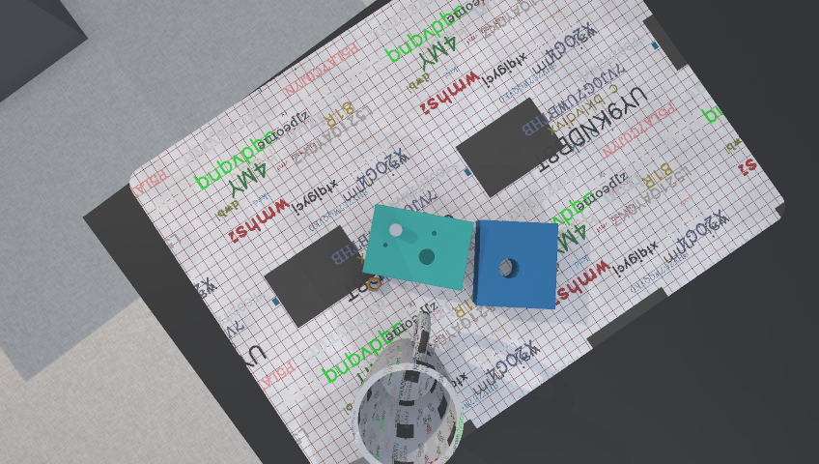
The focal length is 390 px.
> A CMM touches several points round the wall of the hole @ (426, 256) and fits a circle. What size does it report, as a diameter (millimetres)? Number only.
14
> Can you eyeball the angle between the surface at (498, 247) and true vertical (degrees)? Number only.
90
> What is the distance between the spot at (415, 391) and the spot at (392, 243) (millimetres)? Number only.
148
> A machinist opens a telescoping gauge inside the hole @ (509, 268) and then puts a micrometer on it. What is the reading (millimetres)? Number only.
18
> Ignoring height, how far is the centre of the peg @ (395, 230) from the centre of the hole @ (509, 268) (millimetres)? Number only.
109
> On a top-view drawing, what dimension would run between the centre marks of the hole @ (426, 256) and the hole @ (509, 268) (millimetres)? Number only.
77
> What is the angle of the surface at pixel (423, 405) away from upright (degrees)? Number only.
6
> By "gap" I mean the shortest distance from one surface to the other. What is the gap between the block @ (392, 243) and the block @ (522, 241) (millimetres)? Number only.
7
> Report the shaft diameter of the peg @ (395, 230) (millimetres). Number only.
11
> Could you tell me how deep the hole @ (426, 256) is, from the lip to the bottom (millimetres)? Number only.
13
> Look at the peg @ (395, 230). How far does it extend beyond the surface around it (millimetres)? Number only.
9
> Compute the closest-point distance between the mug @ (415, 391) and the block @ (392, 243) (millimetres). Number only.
24
